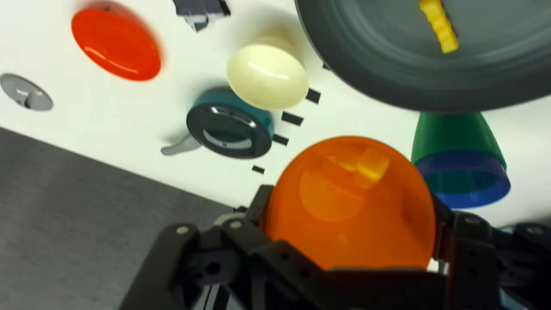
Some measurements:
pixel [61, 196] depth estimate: 92 cm
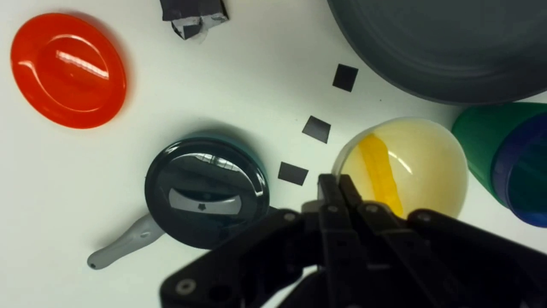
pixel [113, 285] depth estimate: 37 cm
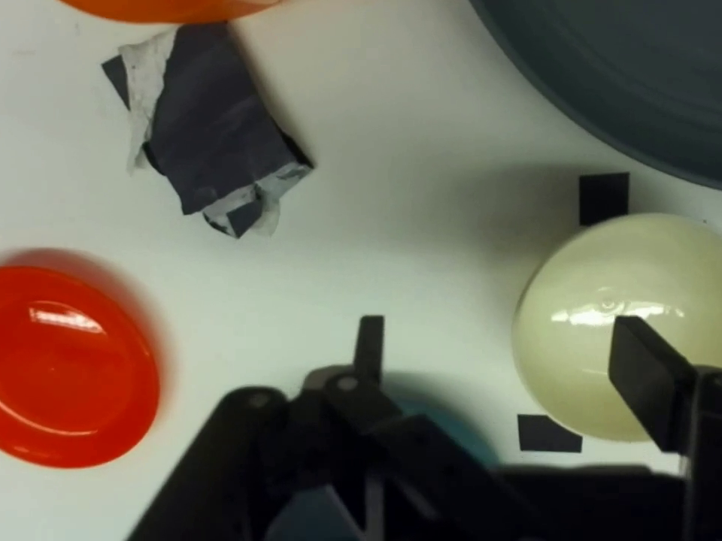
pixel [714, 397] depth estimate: 11 cm
